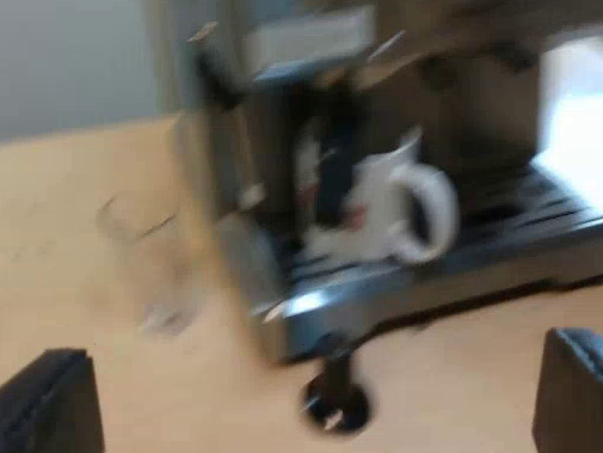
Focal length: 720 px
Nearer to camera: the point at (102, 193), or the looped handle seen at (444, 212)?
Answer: looped handle seen at (444, 212)
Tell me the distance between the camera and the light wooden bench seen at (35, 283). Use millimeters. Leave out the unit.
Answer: 601
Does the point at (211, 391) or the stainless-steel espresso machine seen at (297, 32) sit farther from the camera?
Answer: point at (211, 391)
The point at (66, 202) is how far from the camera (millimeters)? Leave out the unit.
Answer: 691
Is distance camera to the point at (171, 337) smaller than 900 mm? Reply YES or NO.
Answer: YES
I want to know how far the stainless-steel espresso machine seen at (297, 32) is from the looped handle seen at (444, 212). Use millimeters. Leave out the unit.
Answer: 161
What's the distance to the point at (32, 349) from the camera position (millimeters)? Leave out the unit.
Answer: 544
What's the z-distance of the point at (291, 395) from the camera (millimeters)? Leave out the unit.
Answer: 506
